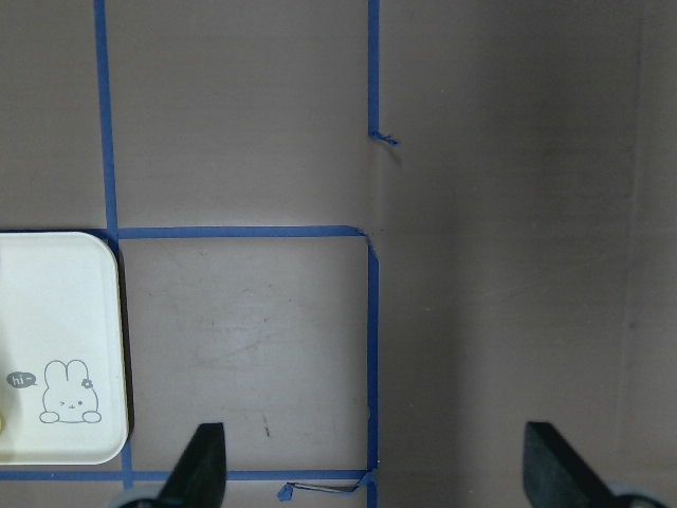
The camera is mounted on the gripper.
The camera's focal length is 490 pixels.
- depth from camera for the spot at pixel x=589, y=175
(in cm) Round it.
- about 45 cm
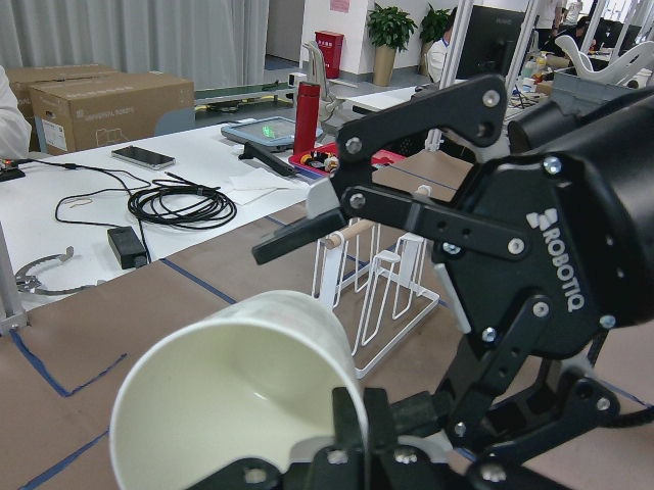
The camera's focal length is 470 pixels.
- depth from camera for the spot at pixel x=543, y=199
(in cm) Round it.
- about 16 cm
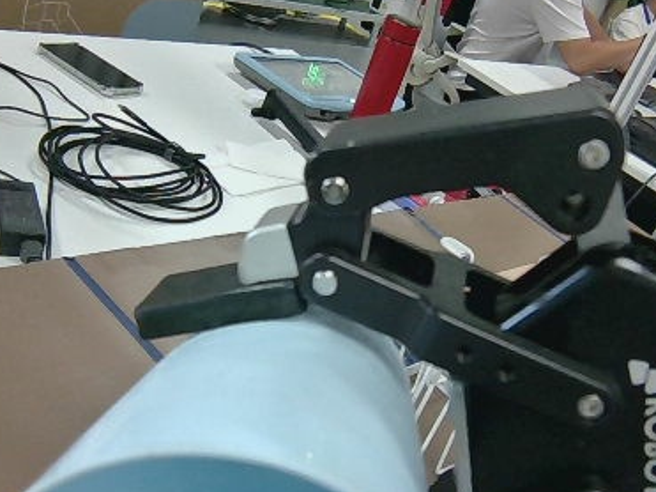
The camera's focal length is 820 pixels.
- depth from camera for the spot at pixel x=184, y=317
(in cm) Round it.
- about 18 cm
